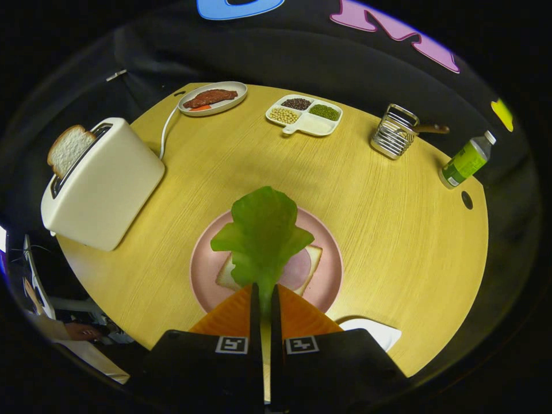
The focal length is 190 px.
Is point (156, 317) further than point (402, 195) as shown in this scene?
No

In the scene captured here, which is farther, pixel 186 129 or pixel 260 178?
pixel 186 129

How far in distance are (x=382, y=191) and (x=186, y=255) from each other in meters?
0.36

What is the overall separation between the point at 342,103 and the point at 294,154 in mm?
330

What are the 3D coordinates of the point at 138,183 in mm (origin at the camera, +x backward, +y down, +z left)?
(-263, -50, 237)

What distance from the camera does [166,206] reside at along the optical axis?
308mm

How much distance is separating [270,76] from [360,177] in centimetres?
48.1

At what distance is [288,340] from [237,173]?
313 mm

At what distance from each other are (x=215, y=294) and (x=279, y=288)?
5.34 inches

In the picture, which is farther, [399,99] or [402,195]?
[399,99]

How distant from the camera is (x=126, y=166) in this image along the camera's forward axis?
0.22 m

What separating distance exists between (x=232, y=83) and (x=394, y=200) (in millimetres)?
590

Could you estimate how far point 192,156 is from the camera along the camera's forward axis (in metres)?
0.36

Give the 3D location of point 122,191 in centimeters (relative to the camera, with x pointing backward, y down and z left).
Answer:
(-23.1, -3.3, 25.0)

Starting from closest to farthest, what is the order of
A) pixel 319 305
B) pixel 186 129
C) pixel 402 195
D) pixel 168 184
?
pixel 319 305 → pixel 402 195 → pixel 168 184 → pixel 186 129

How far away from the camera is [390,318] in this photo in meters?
0.20

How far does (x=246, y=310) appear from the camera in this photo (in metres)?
0.10

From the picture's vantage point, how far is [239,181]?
0.33 m

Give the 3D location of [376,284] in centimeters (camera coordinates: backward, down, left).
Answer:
(-23.5, 13.4, -15.6)

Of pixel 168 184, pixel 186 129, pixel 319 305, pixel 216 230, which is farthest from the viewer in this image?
pixel 186 129

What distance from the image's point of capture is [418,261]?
24.0 centimetres

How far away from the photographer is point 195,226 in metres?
0.29

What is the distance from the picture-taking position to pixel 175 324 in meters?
0.21
